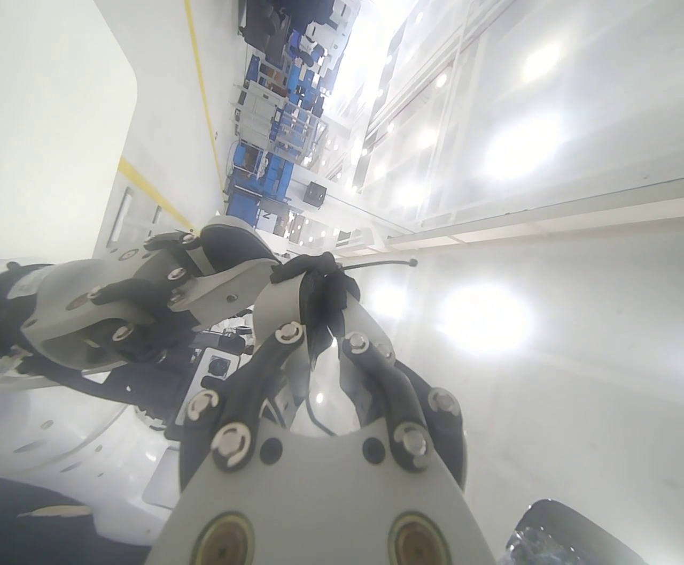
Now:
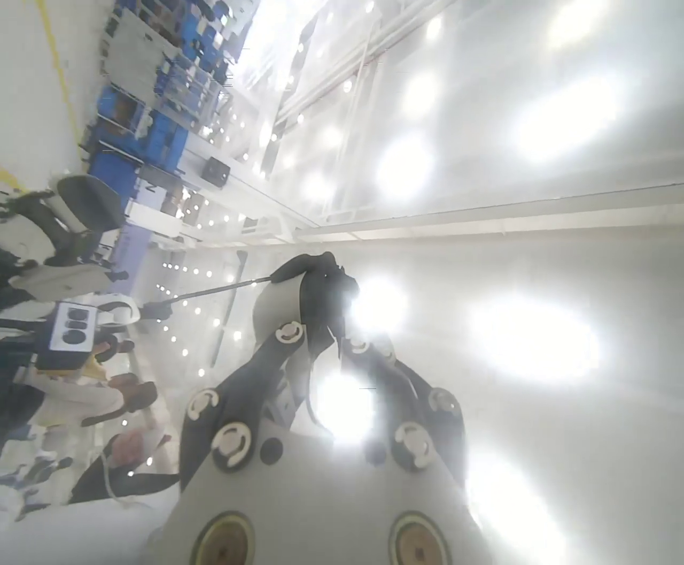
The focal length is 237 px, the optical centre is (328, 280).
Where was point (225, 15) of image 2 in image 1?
[321, 56]
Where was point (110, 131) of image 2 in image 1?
[241, 176]
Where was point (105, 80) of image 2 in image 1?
[238, 139]
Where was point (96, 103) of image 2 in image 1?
[232, 157]
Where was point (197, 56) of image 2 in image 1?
[300, 99]
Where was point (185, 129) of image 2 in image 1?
[291, 162]
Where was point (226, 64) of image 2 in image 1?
[323, 98]
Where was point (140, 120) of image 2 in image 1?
[260, 163]
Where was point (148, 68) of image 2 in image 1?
[265, 121]
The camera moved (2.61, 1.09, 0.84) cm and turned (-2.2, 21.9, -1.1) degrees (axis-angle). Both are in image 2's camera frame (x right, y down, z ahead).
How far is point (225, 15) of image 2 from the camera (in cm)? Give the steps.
Same point in image 1: (321, 56)
Lens distortion: small
Without the rotation = (321, 56) rotated by (2.2, -21.9, 1.1) degrees = (227, 16)
Disparity in x = 227 - 225 = 2 px, too small to triangulate
Estimated depth: about 360.8 cm
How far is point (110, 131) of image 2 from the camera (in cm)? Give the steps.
Same point in image 1: (241, 176)
Lens distortion: small
Without the rotation = (241, 176) rotated by (2.2, -21.9, 1.1) degrees = (114, 132)
Disparity in x = 114 - 110 = 4 px, too small to triangulate
Estimated depth: about 434.0 cm
